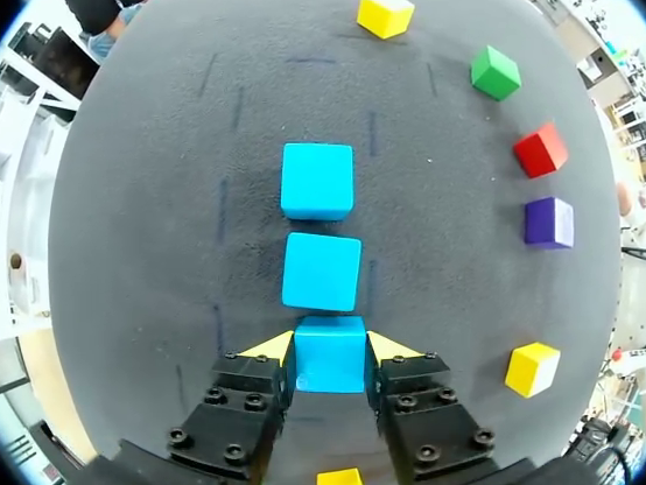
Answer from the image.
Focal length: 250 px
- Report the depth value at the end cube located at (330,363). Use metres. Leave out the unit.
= 0.093
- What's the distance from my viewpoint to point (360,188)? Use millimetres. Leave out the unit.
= 131
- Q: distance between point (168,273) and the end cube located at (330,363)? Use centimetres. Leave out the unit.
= 10.6
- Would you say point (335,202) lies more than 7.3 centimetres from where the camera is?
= yes
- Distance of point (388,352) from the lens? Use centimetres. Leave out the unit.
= 8.1
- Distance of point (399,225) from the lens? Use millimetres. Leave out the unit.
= 130
